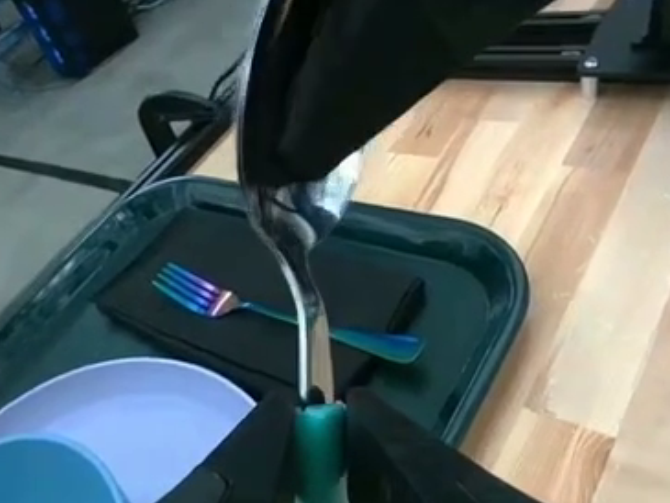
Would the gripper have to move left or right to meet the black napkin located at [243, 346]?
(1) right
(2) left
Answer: (2) left
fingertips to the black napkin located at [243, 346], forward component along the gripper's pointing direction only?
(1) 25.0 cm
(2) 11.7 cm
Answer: (1) 25.0 cm
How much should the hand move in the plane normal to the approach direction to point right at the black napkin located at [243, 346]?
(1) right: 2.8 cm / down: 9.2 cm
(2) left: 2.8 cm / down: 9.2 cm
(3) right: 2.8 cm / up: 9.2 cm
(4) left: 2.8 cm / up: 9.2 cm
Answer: (2) left: 2.8 cm / down: 9.2 cm
